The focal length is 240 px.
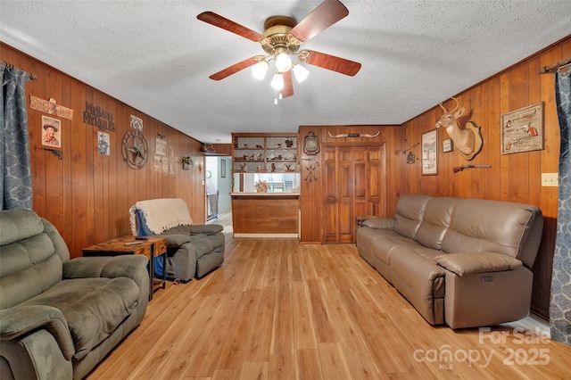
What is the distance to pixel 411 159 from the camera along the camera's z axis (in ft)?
14.5

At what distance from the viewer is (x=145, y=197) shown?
3951 mm

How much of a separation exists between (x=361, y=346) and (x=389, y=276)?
1.23 m

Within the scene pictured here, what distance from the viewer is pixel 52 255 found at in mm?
1909

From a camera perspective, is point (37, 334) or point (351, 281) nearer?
point (37, 334)

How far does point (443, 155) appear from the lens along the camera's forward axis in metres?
3.55

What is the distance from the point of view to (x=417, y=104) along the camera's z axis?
3.54 m

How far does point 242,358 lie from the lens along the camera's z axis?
5.57ft

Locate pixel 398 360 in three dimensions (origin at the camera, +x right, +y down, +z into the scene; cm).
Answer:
(80, 121, 167)

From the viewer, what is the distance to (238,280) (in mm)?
3057

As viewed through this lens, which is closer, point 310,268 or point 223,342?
point 223,342

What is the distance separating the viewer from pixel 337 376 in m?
1.53

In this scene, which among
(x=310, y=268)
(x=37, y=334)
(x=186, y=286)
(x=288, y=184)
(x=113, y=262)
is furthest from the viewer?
(x=288, y=184)

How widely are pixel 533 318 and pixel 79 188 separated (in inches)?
190

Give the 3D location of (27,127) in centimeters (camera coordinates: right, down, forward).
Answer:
(-222, -54, 202)

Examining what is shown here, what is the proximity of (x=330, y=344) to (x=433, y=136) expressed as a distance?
347 cm

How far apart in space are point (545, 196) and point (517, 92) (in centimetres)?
108

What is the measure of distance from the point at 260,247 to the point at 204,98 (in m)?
2.86

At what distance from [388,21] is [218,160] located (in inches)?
318

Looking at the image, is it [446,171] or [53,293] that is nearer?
[53,293]

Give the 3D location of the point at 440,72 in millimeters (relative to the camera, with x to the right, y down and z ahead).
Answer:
(1653, -1253, 2512)

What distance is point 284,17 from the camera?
5.38ft

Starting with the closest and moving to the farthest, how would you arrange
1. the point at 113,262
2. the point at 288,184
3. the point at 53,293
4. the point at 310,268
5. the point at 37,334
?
the point at 37,334
the point at 53,293
the point at 113,262
the point at 310,268
the point at 288,184
